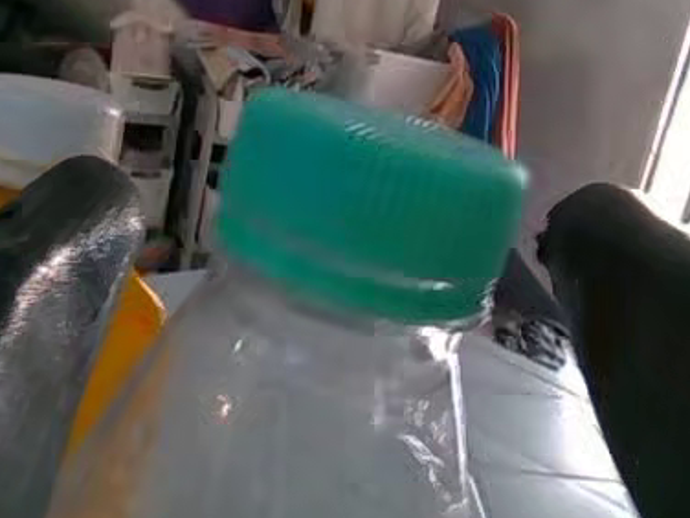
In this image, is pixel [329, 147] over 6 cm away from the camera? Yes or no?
yes
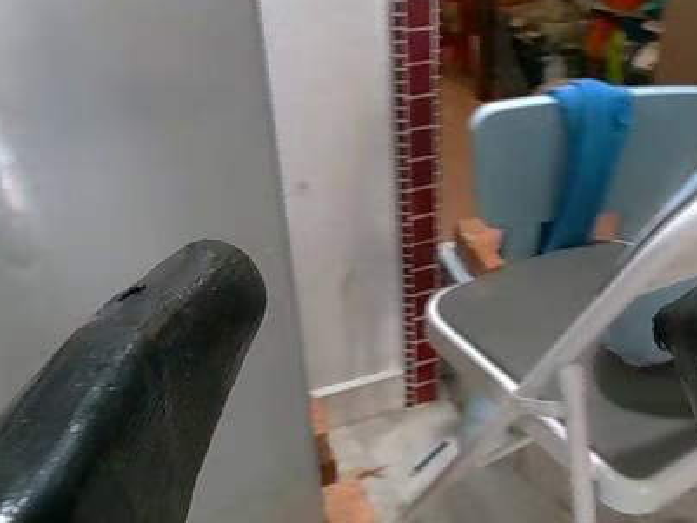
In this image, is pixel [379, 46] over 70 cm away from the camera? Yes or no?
yes
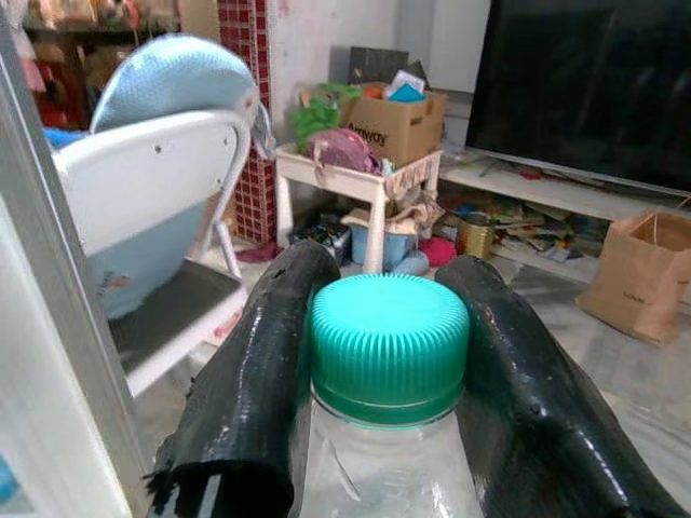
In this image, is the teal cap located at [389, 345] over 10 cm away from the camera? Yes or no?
no
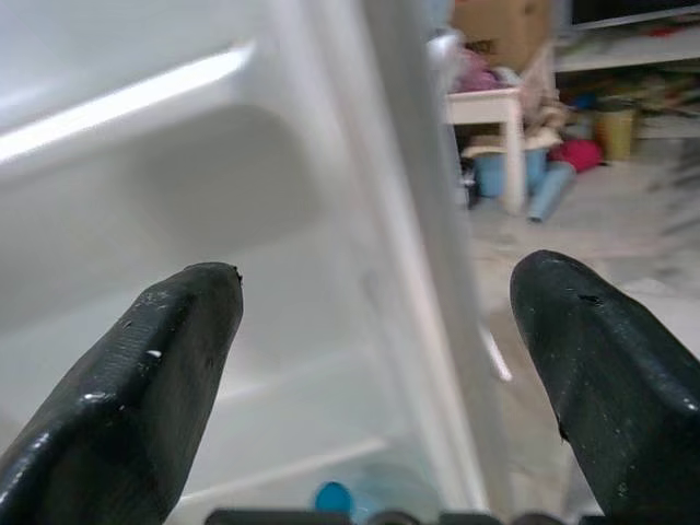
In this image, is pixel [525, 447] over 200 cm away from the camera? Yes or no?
no
